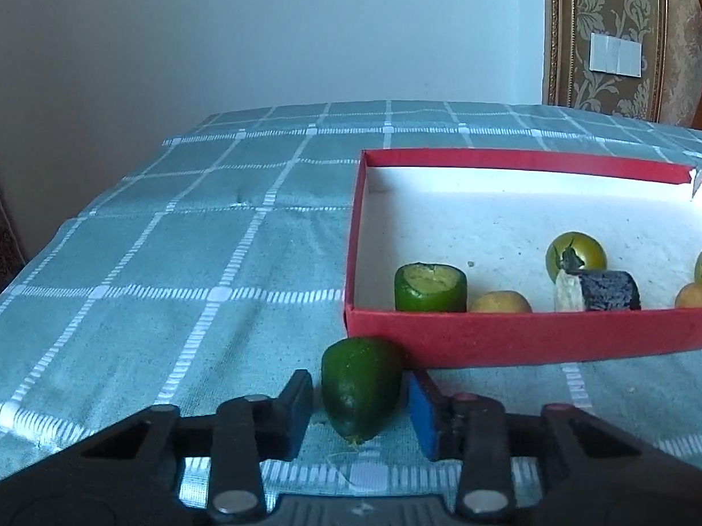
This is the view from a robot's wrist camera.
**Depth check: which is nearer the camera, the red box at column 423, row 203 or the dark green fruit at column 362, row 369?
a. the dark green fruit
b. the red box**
a

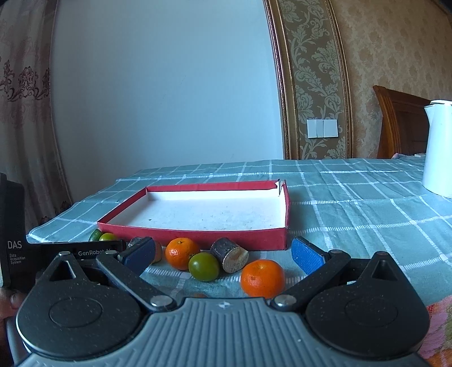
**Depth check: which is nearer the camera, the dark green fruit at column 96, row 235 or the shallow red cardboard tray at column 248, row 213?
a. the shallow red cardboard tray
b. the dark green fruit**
b

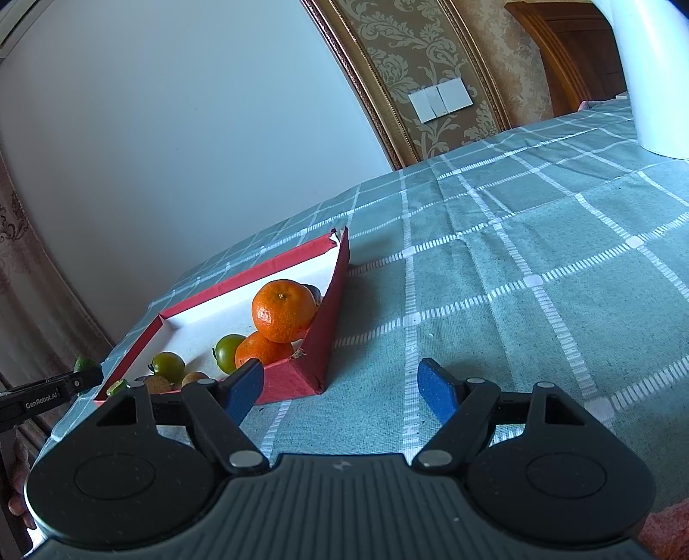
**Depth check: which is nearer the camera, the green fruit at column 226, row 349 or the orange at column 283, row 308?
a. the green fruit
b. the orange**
b

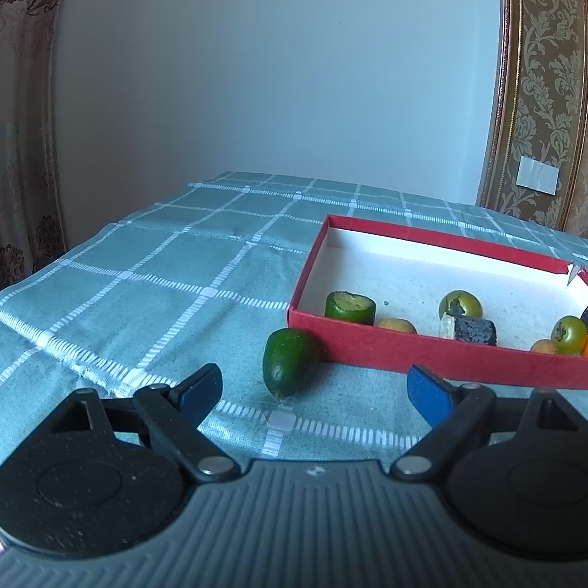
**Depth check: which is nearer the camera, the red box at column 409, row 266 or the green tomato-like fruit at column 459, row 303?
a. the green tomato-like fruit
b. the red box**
a

